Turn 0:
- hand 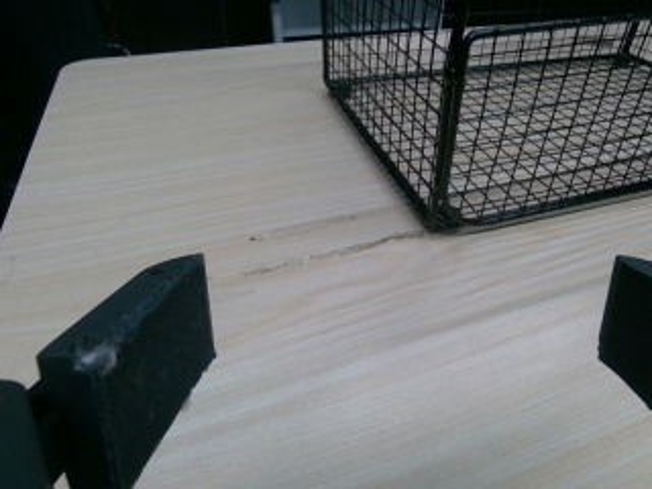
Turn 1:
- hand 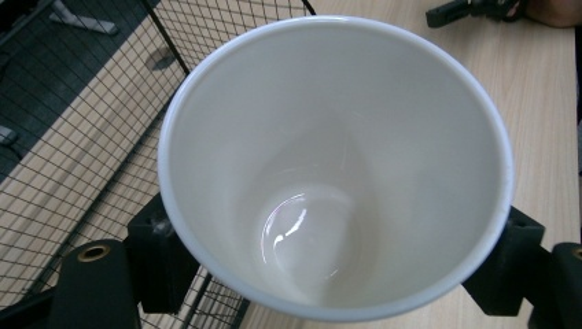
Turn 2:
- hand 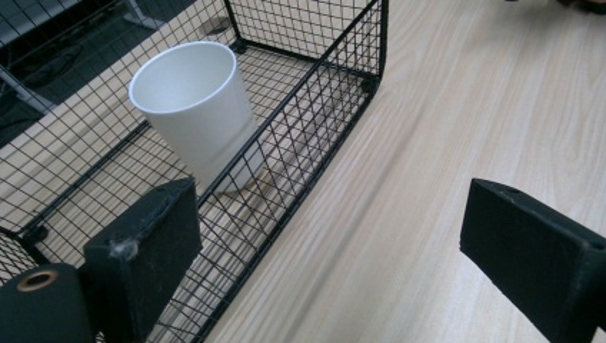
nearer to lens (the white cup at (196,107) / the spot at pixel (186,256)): The spot at pixel (186,256).
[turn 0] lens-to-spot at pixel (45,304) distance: 0.195 m.
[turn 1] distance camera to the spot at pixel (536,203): 0.271 m.
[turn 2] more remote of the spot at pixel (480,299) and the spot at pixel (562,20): The spot at pixel (562,20).
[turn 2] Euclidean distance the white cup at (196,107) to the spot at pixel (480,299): 0.219 m.
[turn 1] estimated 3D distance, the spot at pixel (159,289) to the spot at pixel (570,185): 0.356 m.
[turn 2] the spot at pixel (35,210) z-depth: 0.297 m.
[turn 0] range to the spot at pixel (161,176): 0.271 m.
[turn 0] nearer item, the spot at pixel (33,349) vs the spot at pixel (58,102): The spot at pixel (33,349).
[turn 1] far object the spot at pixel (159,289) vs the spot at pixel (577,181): The spot at pixel (577,181).
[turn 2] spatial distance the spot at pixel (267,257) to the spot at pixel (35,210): 0.240 m.
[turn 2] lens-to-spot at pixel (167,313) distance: 0.223 m.
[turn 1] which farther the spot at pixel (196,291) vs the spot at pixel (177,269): The spot at pixel (196,291).
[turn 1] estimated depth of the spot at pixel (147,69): 0.434 m.
